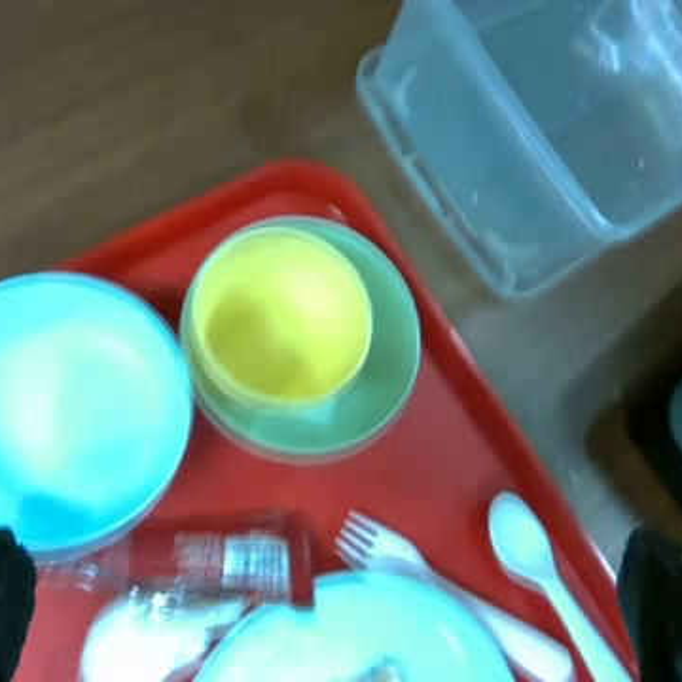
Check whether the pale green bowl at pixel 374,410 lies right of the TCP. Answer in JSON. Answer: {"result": true}
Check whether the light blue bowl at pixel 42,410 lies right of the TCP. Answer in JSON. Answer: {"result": false}
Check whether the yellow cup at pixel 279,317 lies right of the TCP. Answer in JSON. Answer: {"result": false}
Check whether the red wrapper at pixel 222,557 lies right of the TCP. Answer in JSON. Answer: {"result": false}
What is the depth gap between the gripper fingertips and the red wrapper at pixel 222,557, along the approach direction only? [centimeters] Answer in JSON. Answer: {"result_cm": 13.9}
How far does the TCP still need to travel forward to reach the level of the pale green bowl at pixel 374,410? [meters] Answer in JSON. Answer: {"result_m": 0.187}
